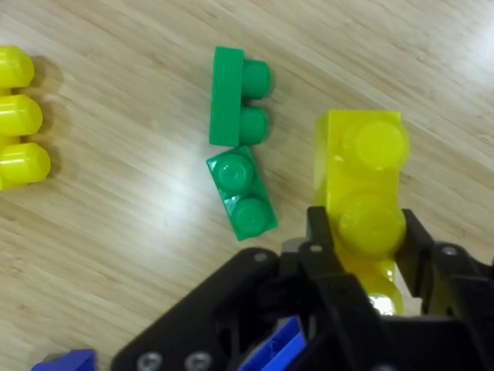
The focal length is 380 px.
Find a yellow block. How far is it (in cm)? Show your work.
Pixel: (7, 163)
Edges: (9, 46), (9, 187)
Span in the image = 187 - 46 = 141 px
Actual span ~ 9.0 cm
Depth = focal length * actual span / span in the image = 380 * 9.0 / 141 = 24.3 cm
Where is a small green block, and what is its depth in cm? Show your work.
Pixel: (233, 171)
Edges: (226, 152), (259, 235)
Span in the image = sqrt((259 - 226)**2 + (235 - 152)**2) = 89 px
Actual span ~ 6.0 cm
Depth = focal length * actual span / span in the image = 380 * 6.0 / 89 = 25.6 cm
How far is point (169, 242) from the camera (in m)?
0.28
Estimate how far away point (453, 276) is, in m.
0.11
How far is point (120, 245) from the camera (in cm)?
28.1
